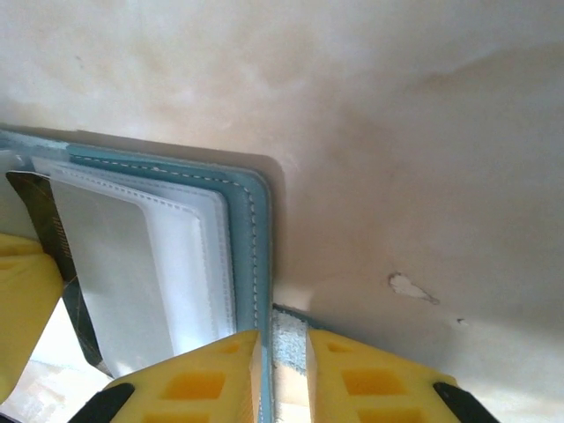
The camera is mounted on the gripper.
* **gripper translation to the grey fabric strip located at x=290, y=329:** Right 0.1 inches / up 0.0 inches / forward 0.2 inches
